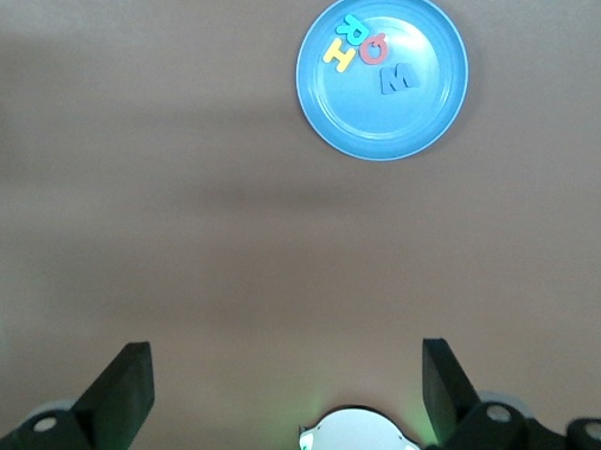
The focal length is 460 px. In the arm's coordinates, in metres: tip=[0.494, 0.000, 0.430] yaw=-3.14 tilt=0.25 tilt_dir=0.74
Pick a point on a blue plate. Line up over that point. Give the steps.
Blue plate: pixel (423, 124)
Where the gripper would land: (370, 132)
Offset right in the image: about 0.063 m
Offset up in the image: about 0.011 m
Image right, in the arm's axes = (cos(yaw), sin(yaw)) = (cos(-3.14), sin(-3.14)) = (-1.000, -0.002)
Image up, in the arm's axes = (-sin(yaw), cos(yaw)) = (0.002, -1.000)
Move = offset right * image right + offset up * image up = 0.063 * (-1.000, -0.002) + 0.011 * (0.002, -1.000) = (-0.063, -0.011) m
New position = tip + move = (0.494, 0.000) + (-0.063, -0.011) = (0.431, -0.011) m
Distance to move = sqrt((-0.063)^2 + (-0.011)^2) = 0.064 m
Lined up to begin with (within 0.02 m)? 0.064 >= 0.02, so no
